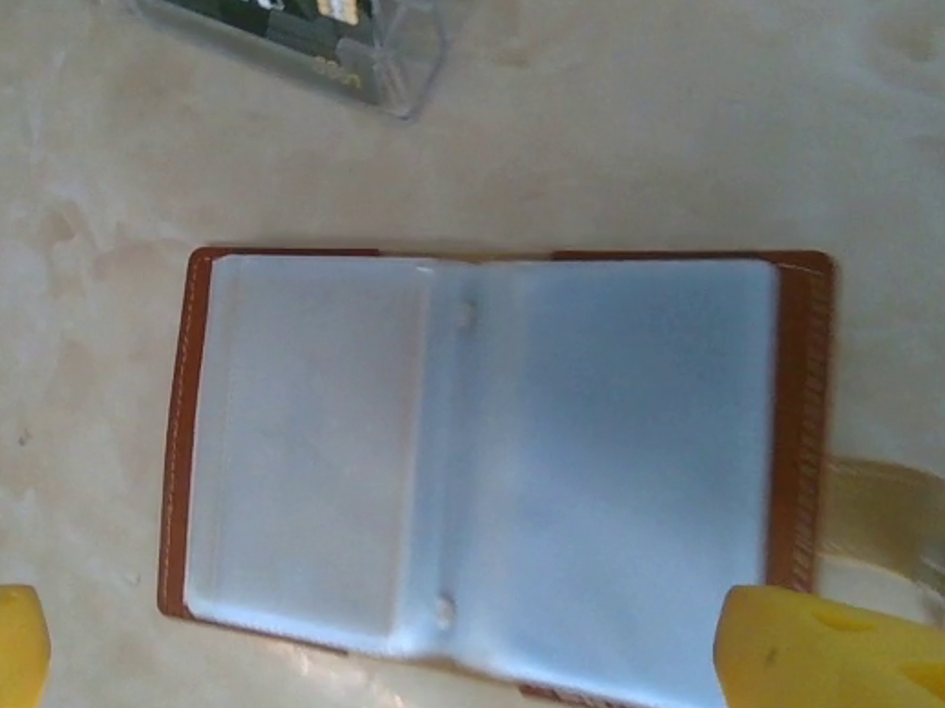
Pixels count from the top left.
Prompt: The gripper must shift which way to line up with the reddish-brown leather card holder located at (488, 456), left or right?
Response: right

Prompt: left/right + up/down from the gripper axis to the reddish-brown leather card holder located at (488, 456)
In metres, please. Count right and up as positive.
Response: 0.025, -0.023

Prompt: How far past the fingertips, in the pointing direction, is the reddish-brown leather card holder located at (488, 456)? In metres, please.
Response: 0.072

